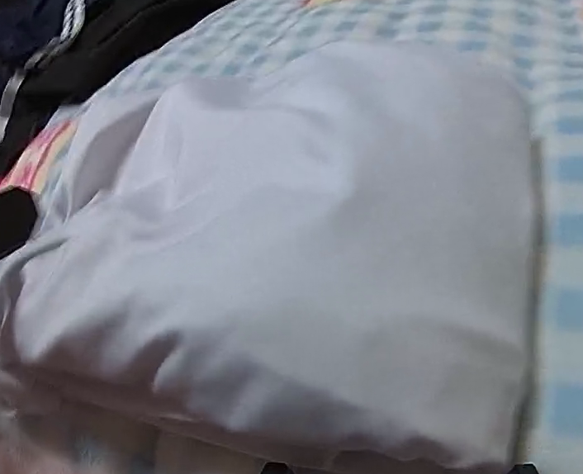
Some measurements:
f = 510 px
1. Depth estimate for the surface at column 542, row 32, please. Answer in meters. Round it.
The camera is 0.26 m from the surface at column 542, row 32.
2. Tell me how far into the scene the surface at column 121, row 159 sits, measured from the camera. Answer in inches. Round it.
Maybe 8 in.
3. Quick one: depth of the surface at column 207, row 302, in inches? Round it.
4 in.
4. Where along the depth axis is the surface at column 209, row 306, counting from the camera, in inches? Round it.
About 4 in.
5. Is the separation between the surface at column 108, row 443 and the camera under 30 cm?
Yep.
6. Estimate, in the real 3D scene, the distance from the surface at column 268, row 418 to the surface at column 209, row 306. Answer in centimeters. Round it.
Looks like 3 cm.
